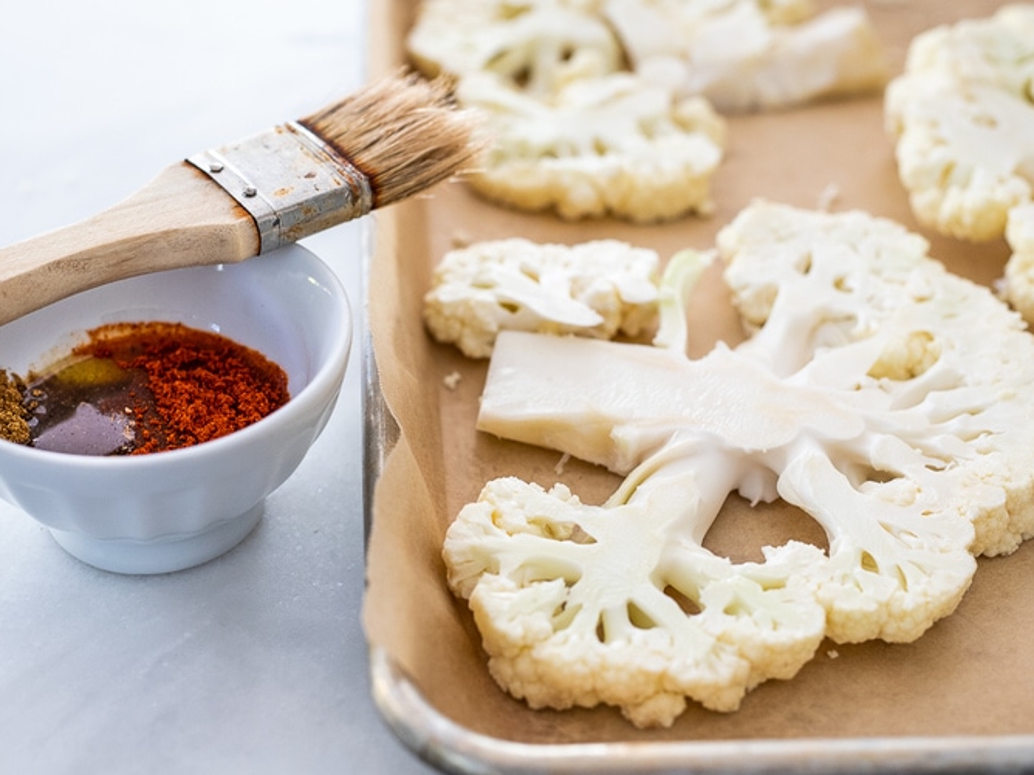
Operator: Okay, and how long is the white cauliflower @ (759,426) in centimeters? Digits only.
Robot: 17.0
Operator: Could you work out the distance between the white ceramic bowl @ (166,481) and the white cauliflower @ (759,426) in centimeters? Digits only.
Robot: 16.8
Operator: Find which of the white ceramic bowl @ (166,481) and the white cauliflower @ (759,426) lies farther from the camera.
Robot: white cauliflower
